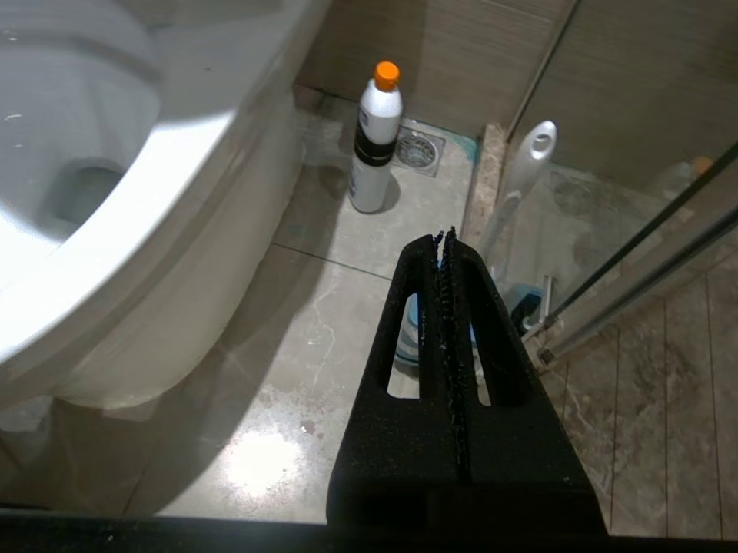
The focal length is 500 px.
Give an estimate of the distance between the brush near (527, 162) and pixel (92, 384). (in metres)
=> 0.491
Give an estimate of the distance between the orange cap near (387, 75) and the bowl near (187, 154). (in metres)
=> 0.354
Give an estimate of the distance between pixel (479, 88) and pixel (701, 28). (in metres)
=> 0.344
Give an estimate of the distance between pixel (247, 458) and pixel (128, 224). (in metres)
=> 0.419
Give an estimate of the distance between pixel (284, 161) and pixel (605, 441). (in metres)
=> 0.643
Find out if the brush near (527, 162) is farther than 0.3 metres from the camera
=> yes
